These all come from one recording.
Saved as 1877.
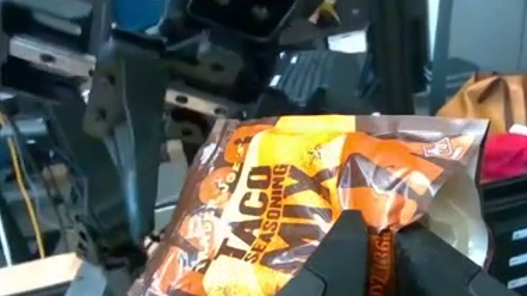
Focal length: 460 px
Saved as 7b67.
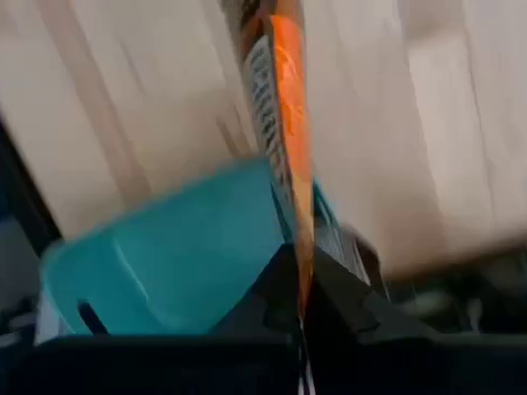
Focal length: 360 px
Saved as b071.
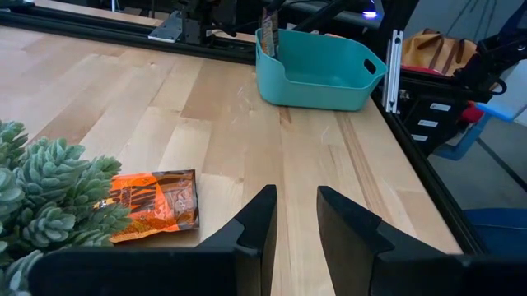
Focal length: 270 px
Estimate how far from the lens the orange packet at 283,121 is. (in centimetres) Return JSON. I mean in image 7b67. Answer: {"result_cm": 7.9}
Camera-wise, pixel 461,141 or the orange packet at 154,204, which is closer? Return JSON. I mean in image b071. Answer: {"result": "orange packet at 154,204"}
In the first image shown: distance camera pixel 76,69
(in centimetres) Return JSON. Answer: {"result_cm": 22.8}
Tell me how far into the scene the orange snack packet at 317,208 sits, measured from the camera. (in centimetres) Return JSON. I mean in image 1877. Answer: {"result_cm": 11.3}
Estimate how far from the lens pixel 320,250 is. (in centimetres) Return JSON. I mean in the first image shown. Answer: {"result_cm": 8.1}
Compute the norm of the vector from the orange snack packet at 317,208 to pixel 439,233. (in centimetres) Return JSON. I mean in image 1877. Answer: {"result_cm": 3.0}
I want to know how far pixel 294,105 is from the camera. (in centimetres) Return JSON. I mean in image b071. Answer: {"result_cm": 42.5}
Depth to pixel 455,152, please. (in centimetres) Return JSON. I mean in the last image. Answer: {"result_cm": 106.4}
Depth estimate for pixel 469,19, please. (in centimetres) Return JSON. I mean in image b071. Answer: {"result_cm": 258.1}
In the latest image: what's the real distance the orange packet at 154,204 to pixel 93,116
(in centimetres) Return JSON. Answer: {"result_cm": 18.2}
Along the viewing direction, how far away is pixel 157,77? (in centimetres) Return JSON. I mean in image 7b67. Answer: {"result_cm": 28.6}
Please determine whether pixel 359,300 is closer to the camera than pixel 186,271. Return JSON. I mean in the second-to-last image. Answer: {"result": true}
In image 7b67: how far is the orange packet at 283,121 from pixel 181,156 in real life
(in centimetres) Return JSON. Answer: {"result_cm": 23.7}
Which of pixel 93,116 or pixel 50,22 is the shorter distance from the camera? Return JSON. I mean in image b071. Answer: {"result": "pixel 93,116"}
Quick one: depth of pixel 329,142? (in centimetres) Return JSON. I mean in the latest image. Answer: {"result_cm": 38.1}
